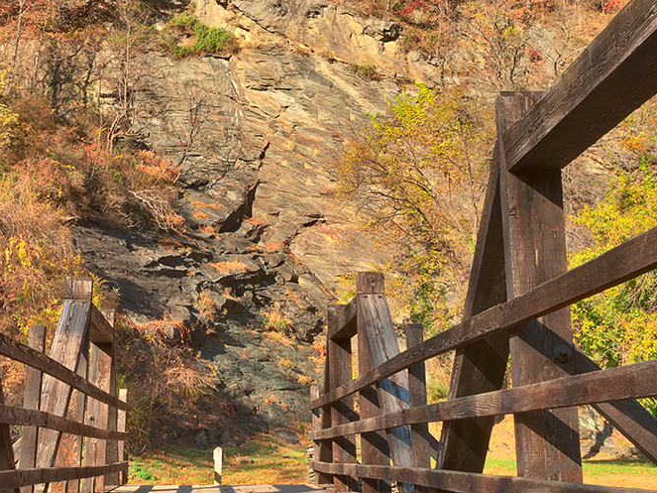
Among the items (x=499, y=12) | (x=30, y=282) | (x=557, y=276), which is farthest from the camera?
(x=499, y=12)

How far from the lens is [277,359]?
2498 cm

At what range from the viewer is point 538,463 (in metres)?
3.54

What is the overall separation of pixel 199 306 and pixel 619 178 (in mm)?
10433

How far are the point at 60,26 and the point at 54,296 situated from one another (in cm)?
1231

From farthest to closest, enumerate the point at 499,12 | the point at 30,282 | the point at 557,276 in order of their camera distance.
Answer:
the point at 499,12, the point at 30,282, the point at 557,276

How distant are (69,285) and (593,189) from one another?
17666 millimetres

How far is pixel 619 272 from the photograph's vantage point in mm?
2542

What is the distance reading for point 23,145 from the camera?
2148 centimetres

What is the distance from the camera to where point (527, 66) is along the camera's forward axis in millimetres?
28032

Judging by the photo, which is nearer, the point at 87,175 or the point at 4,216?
the point at 4,216

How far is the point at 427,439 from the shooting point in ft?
18.6

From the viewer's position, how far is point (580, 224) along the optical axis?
1980 cm

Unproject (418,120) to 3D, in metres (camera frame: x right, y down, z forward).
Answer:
(2.11, -3.07, 22.49)

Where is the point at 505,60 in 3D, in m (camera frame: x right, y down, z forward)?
(5.01, -5.40, 26.99)

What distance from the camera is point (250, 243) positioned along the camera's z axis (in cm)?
2661

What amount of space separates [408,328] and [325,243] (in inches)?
813

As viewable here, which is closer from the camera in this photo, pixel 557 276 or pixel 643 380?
pixel 643 380

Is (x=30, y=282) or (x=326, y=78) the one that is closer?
(x=30, y=282)

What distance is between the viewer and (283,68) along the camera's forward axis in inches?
1141

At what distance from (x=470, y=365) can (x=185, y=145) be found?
78.1 feet

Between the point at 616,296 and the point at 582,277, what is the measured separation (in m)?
16.2

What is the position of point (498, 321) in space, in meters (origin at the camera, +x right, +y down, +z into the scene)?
(0.61, 0.26, 3.55)
